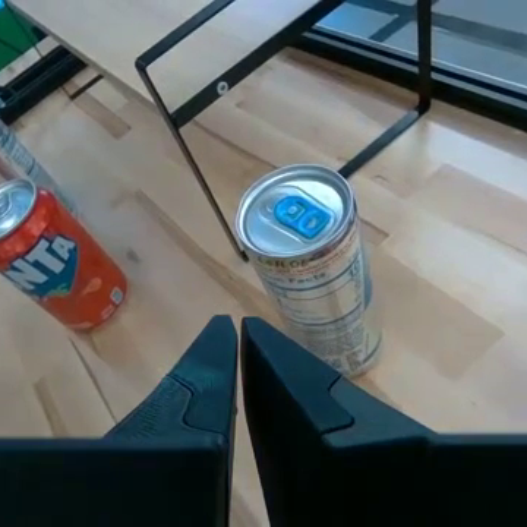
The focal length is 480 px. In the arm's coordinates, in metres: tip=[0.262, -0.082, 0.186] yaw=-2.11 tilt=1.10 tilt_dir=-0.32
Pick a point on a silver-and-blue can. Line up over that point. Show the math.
Silver-and-blue can: pixel (305, 271)
Going straight down, the gripper lands at: (367, 516)
Offset right in the picture ≈ 0.007 m, ignoring height (the point only appears left of the landing spot because of the viewpoint)
Offset up in the picture ≈ 0.068 m
Picture right, in the arm's axes = (cos(yaw), sin(yaw)) = (cos(-2.11), sin(-2.11)) = (-0.513, -0.858)
Picture up, in the arm's axes = (-sin(yaw), cos(yaw)) = (0.858, -0.513)
Move = offset right * picture right + offset up * picture up = 0.007 * (-0.513, -0.858) + 0.068 * (0.858, -0.513) = (0.055, -0.041) m
New position = tip + move = (0.262, -0.082) + (0.055, -0.041) = (0.317, -0.123) m
Length of the move = sqrt(0.055^2 + (-0.041)^2) = 0.069 m
Lined up already (within 0.02 m)? 0.069 >= 0.02, so no
